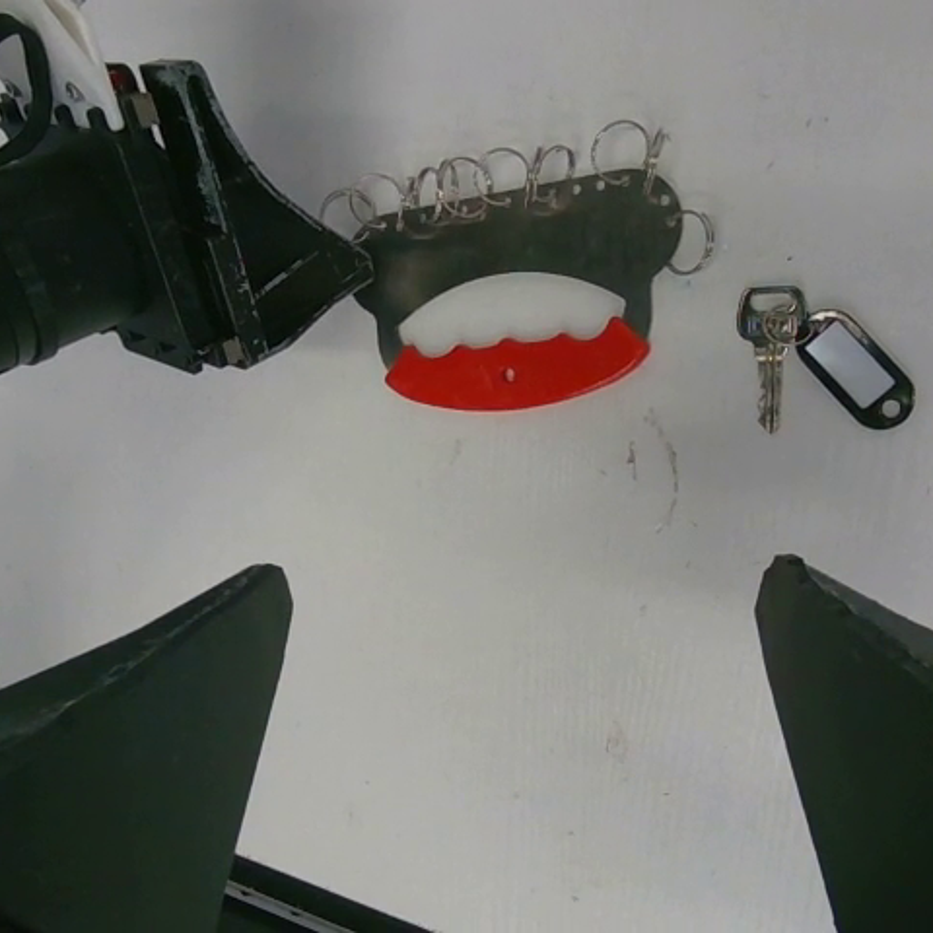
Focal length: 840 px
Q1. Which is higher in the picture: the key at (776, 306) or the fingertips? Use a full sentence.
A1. The key at (776, 306) is higher in the picture.

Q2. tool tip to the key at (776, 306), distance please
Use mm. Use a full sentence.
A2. Distance from the claw tips to the key at (776, 306) is estimated at 195 mm.

